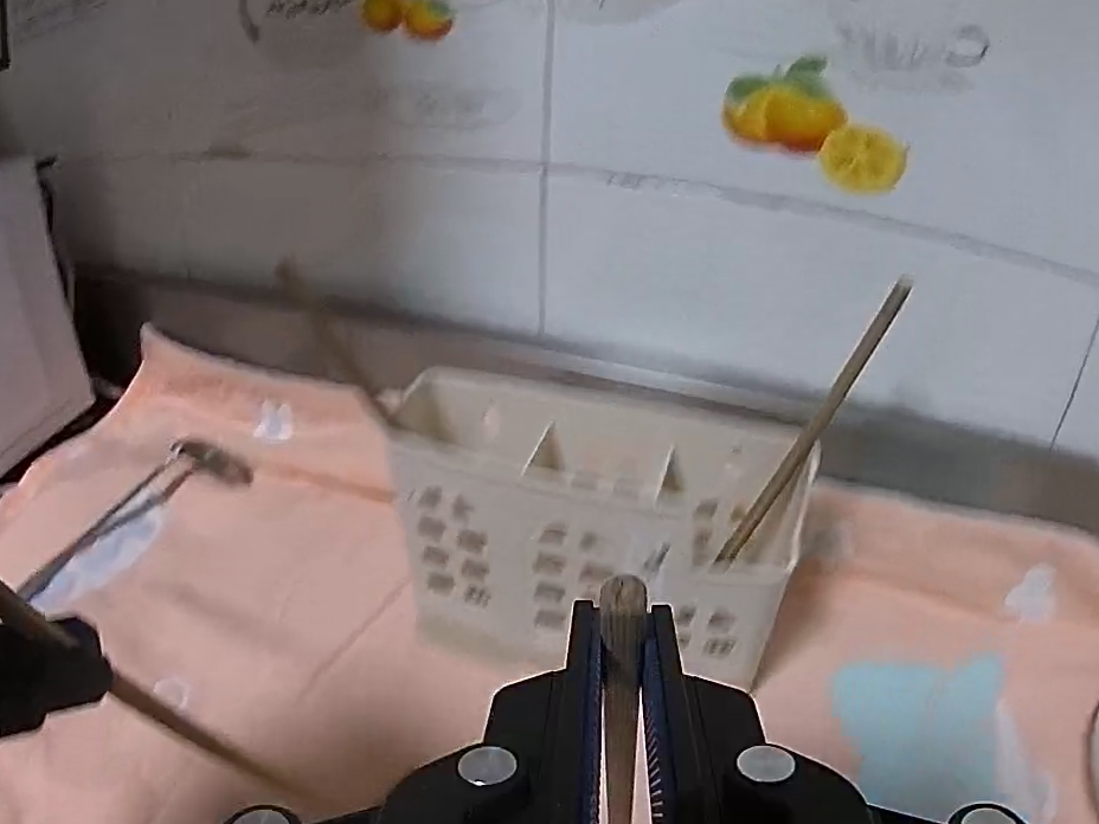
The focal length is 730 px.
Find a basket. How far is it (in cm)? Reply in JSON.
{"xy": [531, 495], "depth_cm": 30.5}
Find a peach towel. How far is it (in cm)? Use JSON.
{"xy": [945, 655], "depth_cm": 40.0}
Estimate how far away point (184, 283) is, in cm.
52.4
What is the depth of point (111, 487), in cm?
45.4
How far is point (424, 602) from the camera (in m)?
0.38
